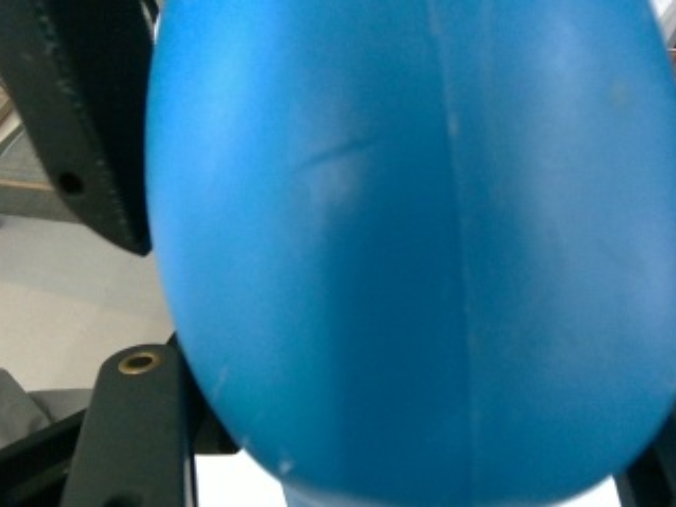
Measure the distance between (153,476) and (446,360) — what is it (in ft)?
0.122

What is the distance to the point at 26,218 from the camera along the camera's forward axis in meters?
1.356

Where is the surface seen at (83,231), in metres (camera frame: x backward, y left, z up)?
(-1.318, 0.733, 0.064)

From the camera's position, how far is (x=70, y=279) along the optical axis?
1.210 meters

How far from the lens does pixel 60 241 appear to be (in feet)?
4.240

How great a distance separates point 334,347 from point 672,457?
4.9 cm

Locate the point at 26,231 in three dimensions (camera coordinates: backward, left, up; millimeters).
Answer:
(-1323, 902, 64)

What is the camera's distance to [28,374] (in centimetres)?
104.1

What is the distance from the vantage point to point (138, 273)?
3.992 feet

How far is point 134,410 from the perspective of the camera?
6.6 centimetres

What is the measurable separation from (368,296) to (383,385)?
0.41 inches

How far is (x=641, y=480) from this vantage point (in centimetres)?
6.9

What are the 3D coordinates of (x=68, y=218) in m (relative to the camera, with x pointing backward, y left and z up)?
(-1.345, 0.792, 0.102)

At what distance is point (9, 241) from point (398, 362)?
1.563m

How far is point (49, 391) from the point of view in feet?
1.538

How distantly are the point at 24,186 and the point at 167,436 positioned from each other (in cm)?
168.2

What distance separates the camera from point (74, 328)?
1115 millimetres
